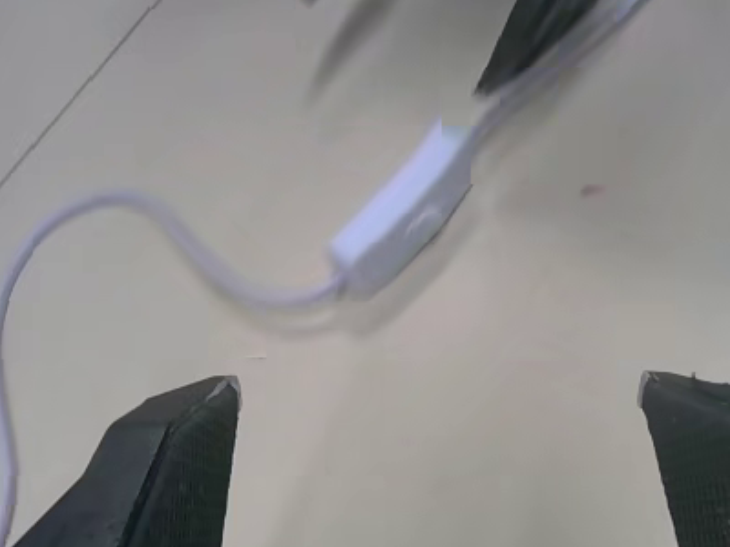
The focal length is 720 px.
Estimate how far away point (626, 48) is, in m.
0.28
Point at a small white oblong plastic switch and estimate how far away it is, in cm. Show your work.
Position in the image: (413, 206)
Edges: (344, 283), (468, 142)
Size in pixels = √((468 - 344)² + (283 - 142)²) = 188 px
Actual size ≈ 6.1 cm
Depth = focal length · actual size / size in pixels = 720 · 6.1 / 188 = 23.4 cm
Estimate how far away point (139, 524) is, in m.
0.07
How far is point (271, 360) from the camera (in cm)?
23.9
